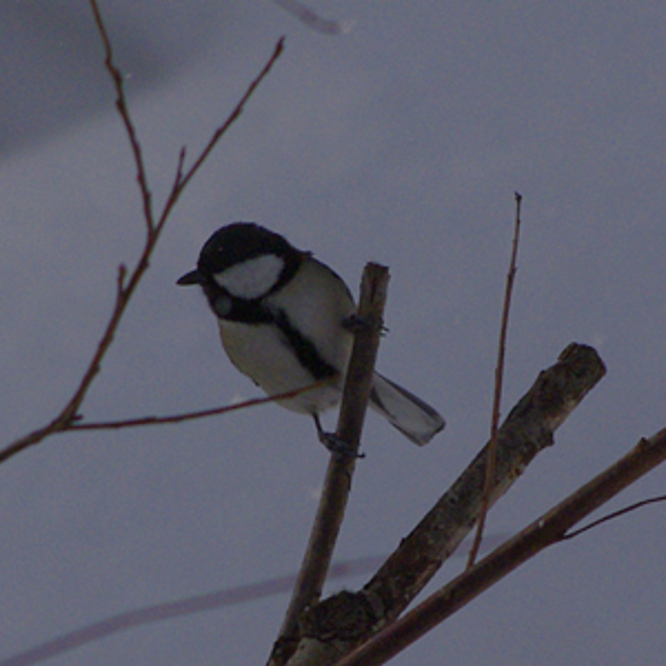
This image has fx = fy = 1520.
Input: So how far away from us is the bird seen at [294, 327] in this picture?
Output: 62.2 centimeters.
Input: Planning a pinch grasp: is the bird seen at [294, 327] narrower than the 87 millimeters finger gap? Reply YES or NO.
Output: YES.
